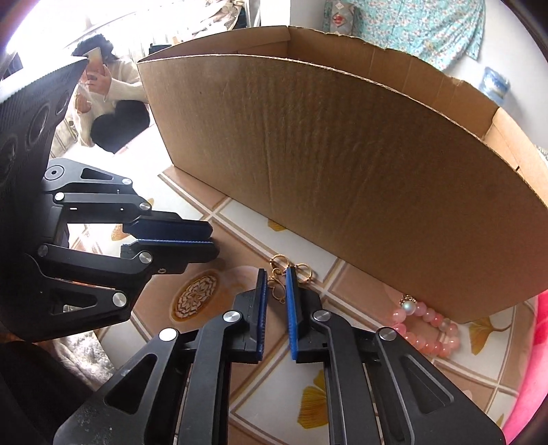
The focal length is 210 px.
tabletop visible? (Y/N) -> Y
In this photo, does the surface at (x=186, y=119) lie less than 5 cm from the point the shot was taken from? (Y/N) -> N
